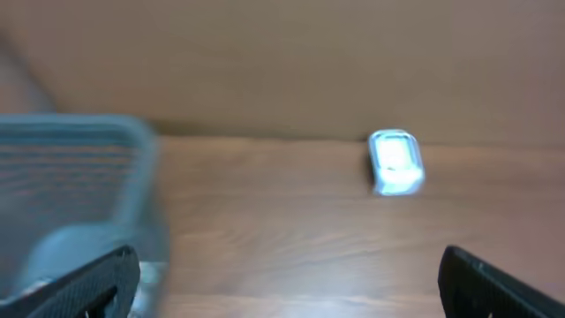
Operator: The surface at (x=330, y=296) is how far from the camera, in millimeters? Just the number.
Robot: 514
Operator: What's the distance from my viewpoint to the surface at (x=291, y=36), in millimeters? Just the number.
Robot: 530
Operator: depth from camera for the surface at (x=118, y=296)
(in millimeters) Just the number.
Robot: 85
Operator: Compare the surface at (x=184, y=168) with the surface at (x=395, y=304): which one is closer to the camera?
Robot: surface at (x=395, y=304)
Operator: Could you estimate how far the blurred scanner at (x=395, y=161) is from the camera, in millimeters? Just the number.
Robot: 619
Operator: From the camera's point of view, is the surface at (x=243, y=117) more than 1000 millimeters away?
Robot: No
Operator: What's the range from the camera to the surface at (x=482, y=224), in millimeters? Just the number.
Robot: 619
